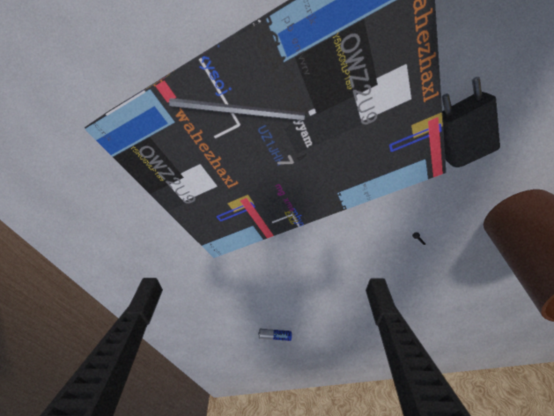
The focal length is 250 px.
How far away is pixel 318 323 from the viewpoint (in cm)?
38.7

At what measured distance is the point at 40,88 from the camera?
0.555 ft

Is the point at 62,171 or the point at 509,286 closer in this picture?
the point at 62,171

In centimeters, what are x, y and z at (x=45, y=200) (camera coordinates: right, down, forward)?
(-20.8, -0.7, 22.6)

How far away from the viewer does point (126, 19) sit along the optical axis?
14.8 cm

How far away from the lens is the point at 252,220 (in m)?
0.21

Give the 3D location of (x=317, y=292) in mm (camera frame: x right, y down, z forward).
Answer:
(53, 110, 333)

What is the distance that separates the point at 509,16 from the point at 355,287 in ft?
0.93

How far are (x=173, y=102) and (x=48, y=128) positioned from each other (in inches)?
4.56

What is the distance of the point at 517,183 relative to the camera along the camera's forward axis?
233mm

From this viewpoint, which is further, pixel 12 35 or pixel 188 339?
pixel 188 339

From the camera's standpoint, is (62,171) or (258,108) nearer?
(258,108)

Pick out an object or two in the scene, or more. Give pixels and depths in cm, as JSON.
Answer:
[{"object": "charger", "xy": [470, 127], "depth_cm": 17.7}, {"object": "battery", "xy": [275, 334], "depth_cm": 38.3}, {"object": "cup", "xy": [529, 244], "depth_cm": 20.9}, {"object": "bolt", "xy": [417, 237], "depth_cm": 26.4}, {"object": "book", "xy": [281, 163], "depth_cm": 17.7}]

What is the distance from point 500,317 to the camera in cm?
39.5

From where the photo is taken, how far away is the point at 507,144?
0.21 m

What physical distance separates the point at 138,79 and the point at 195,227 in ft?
0.37

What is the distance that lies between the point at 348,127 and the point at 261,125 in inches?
2.20

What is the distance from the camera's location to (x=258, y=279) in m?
0.31
